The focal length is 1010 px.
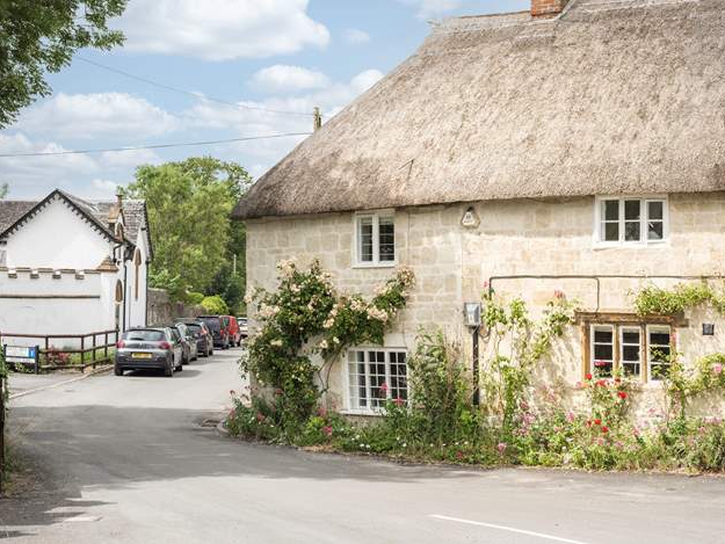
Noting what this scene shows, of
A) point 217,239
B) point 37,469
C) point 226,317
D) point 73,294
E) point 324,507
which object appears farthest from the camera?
point 217,239

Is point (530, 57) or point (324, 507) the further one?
point (530, 57)

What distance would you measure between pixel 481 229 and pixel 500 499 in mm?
6470

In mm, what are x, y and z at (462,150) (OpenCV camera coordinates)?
(1901, -2321, 19258)

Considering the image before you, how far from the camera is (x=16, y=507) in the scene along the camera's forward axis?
12760 millimetres

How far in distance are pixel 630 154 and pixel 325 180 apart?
6.17 metres

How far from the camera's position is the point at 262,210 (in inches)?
830

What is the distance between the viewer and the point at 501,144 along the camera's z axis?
62.0 feet

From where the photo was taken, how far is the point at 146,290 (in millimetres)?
54766

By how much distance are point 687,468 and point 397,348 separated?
5.99 metres

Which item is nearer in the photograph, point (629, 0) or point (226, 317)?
point (629, 0)

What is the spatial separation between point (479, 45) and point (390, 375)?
7507 mm

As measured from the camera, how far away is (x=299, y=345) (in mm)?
20802

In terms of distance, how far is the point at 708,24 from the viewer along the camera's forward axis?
63.0 feet

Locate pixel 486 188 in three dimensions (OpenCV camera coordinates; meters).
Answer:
(2.25, -1.51, 18.30)

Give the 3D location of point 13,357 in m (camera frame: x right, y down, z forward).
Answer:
(-12.18, 2.99, 35.30)

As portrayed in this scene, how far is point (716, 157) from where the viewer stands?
54.7 feet

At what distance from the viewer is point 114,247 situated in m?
46.9

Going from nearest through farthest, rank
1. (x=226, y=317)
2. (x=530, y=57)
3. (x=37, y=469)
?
(x=37, y=469) → (x=530, y=57) → (x=226, y=317)

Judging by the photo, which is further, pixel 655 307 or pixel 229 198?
pixel 229 198

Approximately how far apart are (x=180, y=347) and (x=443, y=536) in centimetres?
2861

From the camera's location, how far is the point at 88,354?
127 ft

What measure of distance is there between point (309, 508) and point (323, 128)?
11983 millimetres
